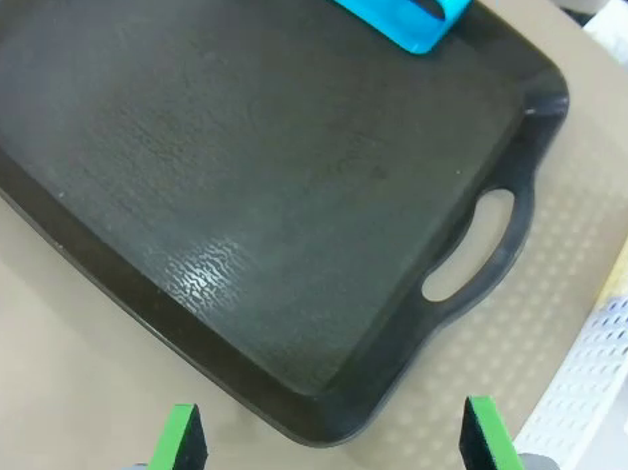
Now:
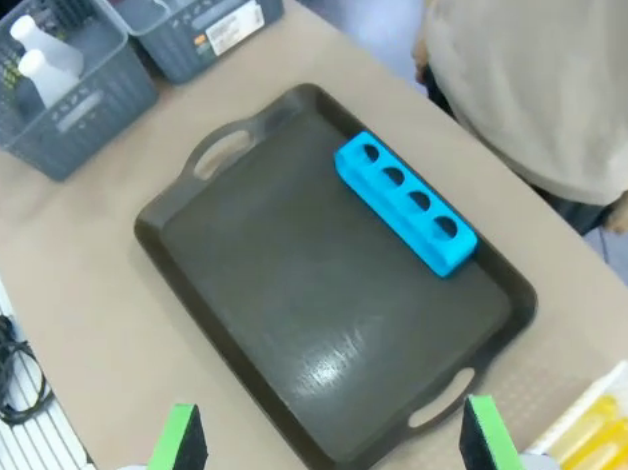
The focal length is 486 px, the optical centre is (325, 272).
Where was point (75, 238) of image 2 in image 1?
out of view
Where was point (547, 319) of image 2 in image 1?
[570, 118]
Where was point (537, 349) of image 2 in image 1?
[570, 159]
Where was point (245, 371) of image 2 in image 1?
[102, 263]
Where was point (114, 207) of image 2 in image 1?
out of view
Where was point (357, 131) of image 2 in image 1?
out of view
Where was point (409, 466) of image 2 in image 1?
[438, 374]
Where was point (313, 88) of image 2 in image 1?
out of view
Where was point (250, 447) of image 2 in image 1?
[143, 411]
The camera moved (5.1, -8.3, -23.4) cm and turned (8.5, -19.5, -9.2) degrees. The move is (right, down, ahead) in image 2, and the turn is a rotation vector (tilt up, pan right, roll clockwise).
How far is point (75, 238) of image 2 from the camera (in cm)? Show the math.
In image 1: out of view, so can't triangulate
Depth: about 59.4 cm
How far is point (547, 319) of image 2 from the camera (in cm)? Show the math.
In image 1: (570, 118)
Lens distortion: too large to triangulate
Depth: about 47.6 cm
